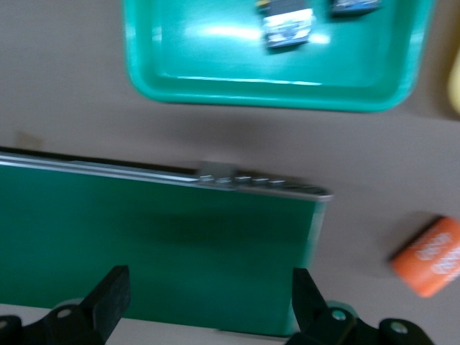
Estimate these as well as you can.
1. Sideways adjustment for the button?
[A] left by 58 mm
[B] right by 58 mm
[B]
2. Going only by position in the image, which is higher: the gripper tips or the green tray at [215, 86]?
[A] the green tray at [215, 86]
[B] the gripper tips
[A]
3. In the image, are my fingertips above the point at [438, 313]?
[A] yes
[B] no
[A]
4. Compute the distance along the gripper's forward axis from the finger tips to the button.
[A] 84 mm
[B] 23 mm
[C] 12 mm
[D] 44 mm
[A]
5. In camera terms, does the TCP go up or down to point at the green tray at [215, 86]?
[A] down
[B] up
[B]
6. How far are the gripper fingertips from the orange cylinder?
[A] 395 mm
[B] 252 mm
[B]
